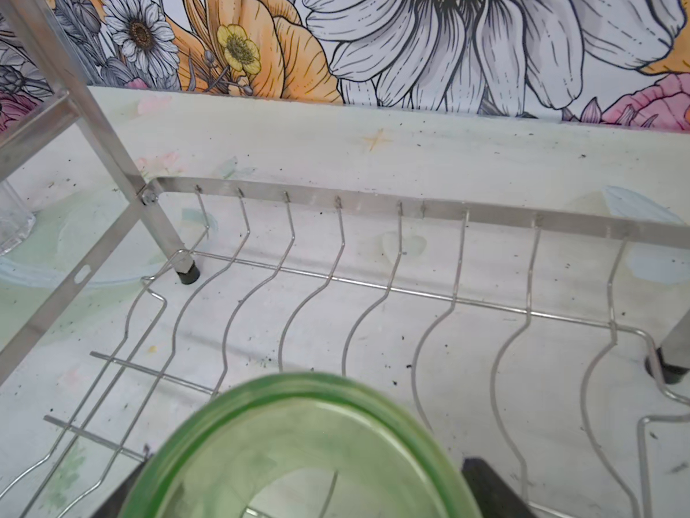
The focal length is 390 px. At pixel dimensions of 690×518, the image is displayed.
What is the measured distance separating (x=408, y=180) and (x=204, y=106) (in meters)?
0.300

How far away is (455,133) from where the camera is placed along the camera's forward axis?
376mm

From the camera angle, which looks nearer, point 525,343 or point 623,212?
point 525,343

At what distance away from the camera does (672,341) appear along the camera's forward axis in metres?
0.205

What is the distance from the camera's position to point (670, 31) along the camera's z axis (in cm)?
31.9

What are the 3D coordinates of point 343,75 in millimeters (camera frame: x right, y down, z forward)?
(-5, -197, 450)

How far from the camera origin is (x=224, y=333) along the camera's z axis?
0.268 metres

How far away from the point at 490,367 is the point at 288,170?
24.4 centimetres

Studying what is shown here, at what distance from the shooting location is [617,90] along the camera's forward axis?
36.1 cm

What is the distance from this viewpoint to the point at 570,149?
341mm

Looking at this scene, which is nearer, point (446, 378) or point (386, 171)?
point (446, 378)

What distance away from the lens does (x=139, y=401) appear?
0.804 feet

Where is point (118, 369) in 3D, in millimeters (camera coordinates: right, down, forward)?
(-161, 73, 262)

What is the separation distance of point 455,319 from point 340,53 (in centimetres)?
31.5

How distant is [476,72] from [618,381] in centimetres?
28.8

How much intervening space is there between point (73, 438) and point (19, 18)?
0.213m

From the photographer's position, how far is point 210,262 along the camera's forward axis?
1.030 feet

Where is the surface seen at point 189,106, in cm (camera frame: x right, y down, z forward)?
(-20.5, -18.6, 49.2)

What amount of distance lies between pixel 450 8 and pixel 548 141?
5.60 inches

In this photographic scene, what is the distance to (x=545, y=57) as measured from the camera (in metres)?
0.363

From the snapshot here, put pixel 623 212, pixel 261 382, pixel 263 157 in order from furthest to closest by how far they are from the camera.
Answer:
pixel 263 157 → pixel 623 212 → pixel 261 382

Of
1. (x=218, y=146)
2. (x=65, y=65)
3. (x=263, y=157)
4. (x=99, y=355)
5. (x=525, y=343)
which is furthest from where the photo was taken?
(x=218, y=146)

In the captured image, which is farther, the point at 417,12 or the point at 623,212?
the point at 417,12
